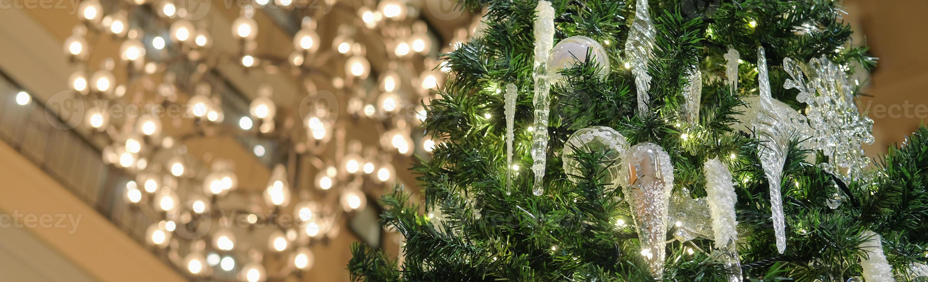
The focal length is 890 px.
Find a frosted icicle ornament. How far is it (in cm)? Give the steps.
Pixel: (772, 148)
Edges: (761, 47), (781, 251)
Size in pixels = √((781 - 761)² + (251 - 47)²) = 205 px
True size ≈ 22.9 cm
Distance from the camera = focal length × true size / size in pixels = 890 × 22.9 / 205 = 99.4 cm
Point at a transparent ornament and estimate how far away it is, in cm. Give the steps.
Pixel: (832, 116)
Edges: (808, 62), (860, 179)
Size in pixels = √((860 - 808)² + (179 - 62)²) = 128 px
True size ≈ 16.6 cm
Distance from the camera = focal length × true size / size in pixels = 890 × 16.6 / 128 = 115.4 cm
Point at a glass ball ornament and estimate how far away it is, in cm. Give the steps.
Pixel: (597, 145)
Edges: (561, 155), (627, 148)
Size in pixels = √((627 - 561)² + (155 - 148)²) = 66 px
True size ≈ 7.2 cm
Distance from the camera = focal length × true size / size in pixels = 890 × 7.2 / 66 = 97.1 cm
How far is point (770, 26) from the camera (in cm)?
116.0
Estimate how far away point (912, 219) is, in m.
1.012
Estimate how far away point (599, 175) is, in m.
0.953
